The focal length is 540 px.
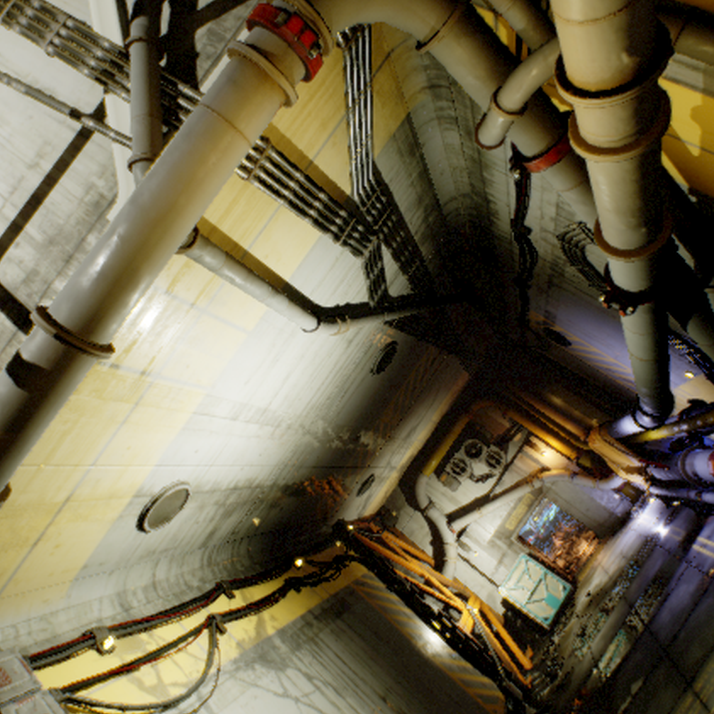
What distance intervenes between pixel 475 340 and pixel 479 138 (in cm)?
1323

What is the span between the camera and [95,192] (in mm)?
5049

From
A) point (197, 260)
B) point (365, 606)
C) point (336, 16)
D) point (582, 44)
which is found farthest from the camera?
point (365, 606)

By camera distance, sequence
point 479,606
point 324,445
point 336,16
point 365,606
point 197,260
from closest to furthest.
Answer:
point 336,16 < point 197,260 < point 324,445 < point 365,606 < point 479,606

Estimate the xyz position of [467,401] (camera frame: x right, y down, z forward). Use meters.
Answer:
(4.32, 1.67, 20.98)

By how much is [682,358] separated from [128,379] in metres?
9.31

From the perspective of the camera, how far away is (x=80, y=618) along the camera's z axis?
7135 mm

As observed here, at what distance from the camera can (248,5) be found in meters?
4.95

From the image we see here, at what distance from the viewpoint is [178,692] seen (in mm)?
7099

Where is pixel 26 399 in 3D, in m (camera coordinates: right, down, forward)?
(-2.46, 0.31, 4.14)

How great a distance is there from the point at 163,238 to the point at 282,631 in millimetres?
8056

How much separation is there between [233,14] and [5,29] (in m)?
2.84

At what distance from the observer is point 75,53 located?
5298 mm

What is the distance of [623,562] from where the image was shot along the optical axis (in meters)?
15.4

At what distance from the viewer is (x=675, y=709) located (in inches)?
310

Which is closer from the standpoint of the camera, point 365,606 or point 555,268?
point 555,268

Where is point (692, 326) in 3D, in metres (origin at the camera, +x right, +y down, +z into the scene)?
(4.09, -0.38, 6.46)

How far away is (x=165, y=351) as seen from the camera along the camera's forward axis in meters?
5.88

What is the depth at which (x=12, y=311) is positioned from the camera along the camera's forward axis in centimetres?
506

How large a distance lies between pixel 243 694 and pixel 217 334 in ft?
16.9

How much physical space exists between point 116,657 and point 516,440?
54.1 ft

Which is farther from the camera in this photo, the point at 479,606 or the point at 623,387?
the point at 479,606

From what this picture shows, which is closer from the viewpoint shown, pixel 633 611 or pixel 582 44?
pixel 582 44
